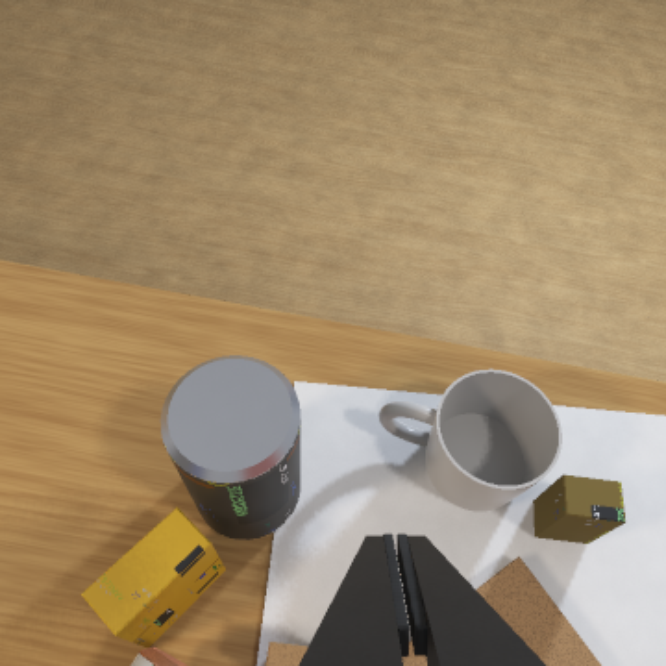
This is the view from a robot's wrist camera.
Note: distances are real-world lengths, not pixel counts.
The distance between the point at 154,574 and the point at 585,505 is 9 inches.
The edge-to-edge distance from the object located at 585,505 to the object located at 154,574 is 8 inches.
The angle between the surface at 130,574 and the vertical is 90°.
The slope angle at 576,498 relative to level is 1°.
